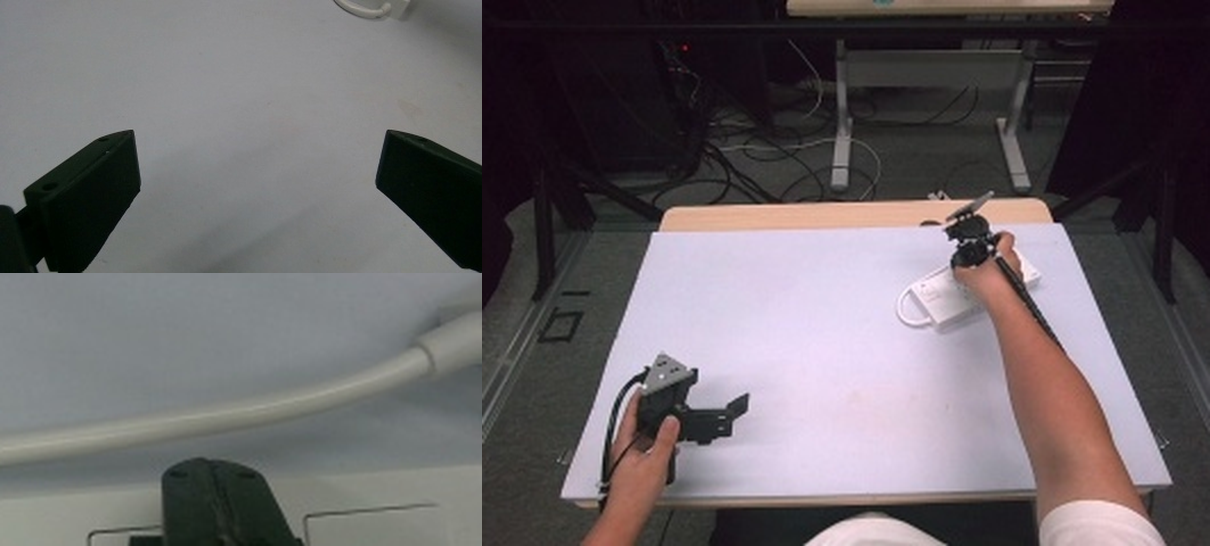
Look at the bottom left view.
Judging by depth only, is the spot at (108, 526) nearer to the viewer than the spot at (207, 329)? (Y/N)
Y
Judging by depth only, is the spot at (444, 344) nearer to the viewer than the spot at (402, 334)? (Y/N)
Y
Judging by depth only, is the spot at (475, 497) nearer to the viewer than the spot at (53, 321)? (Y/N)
Y
